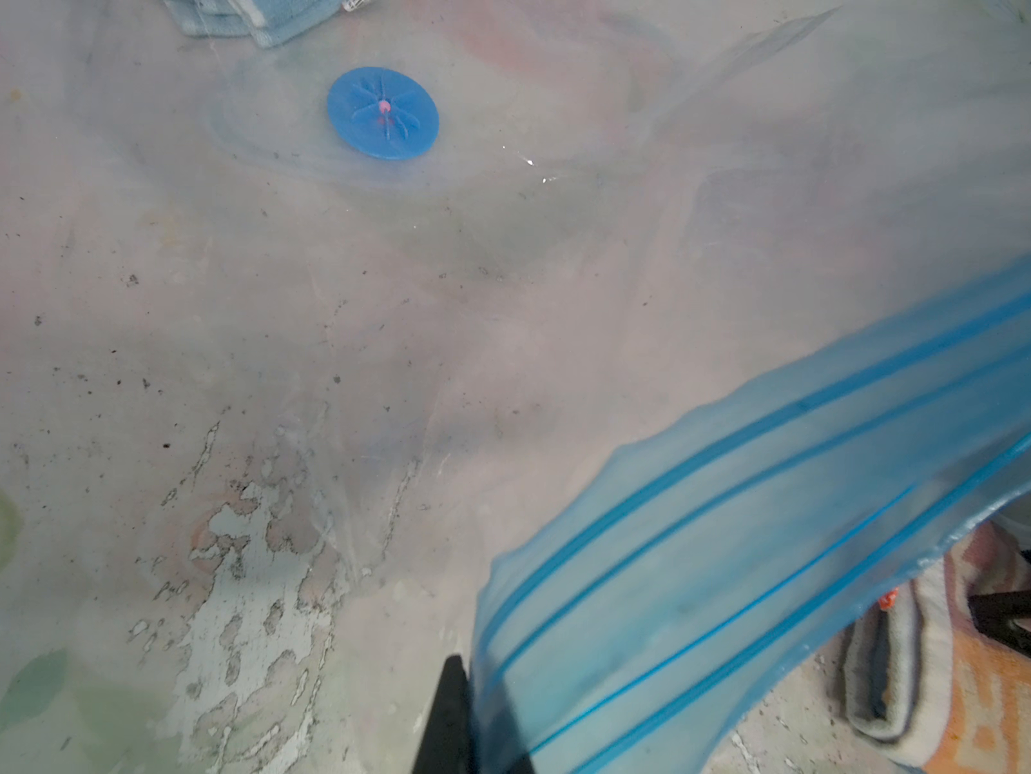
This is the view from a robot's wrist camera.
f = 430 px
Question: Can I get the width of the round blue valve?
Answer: 5.5 centimetres

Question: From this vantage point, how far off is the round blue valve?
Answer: 21.7 centimetres

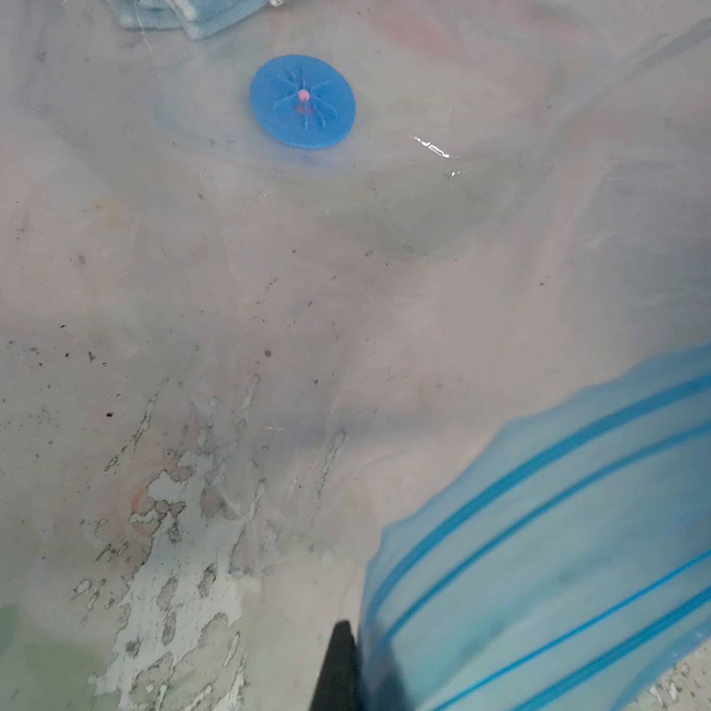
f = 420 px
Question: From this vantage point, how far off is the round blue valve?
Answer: 22.0 centimetres

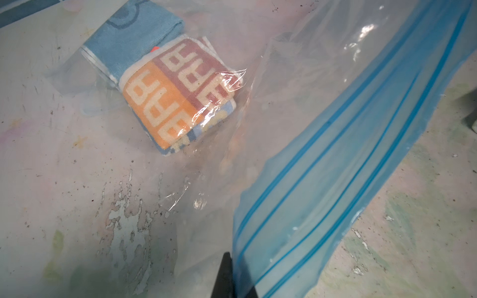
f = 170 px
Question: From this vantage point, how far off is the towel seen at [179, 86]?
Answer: 18.9 centimetres

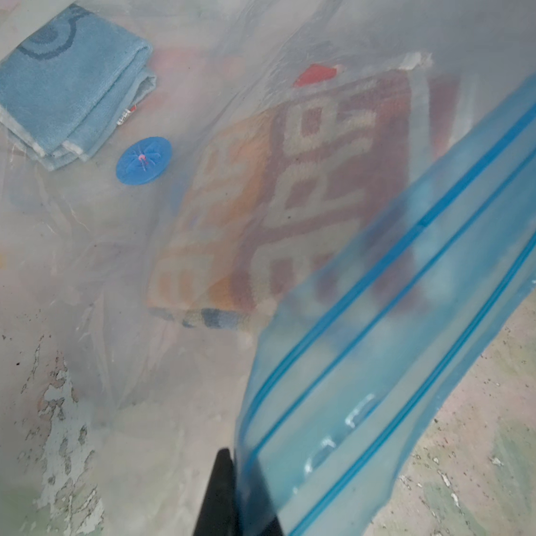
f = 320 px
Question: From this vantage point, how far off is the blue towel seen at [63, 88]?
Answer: 29.2 centimetres

